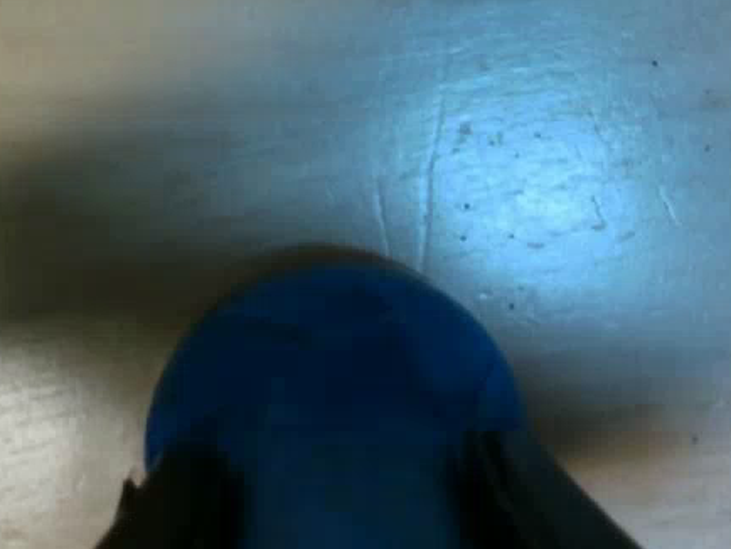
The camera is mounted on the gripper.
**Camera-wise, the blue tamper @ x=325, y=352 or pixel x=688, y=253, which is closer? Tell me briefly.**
the blue tamper @ x=325, y=352

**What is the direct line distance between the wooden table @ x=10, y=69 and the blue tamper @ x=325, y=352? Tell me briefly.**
Roughly 2.2 inches.

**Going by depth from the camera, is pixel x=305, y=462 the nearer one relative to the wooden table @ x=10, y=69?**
yes

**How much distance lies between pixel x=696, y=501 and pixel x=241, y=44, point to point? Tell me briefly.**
3.6 inches

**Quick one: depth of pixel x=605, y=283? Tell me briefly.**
About 5.6 inches from the camera.

